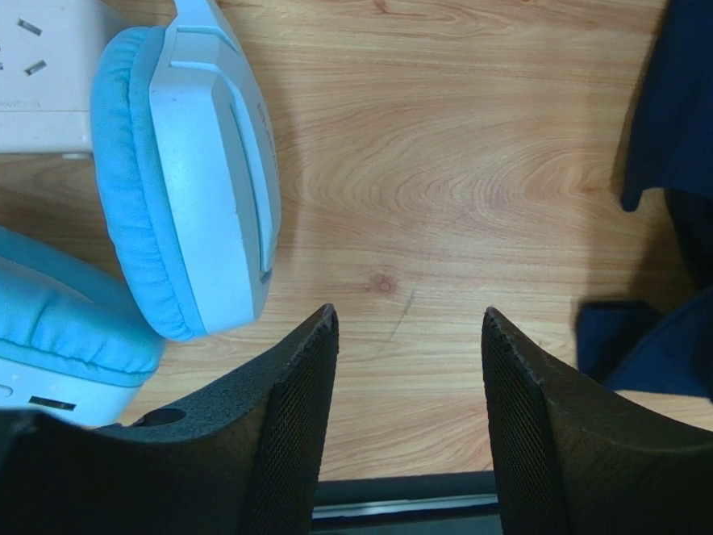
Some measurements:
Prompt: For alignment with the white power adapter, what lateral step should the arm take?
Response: Left: 13.9 centimetres.

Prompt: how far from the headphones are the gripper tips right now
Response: 13.2 centimetres.

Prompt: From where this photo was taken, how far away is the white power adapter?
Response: 18.4 centimetres.

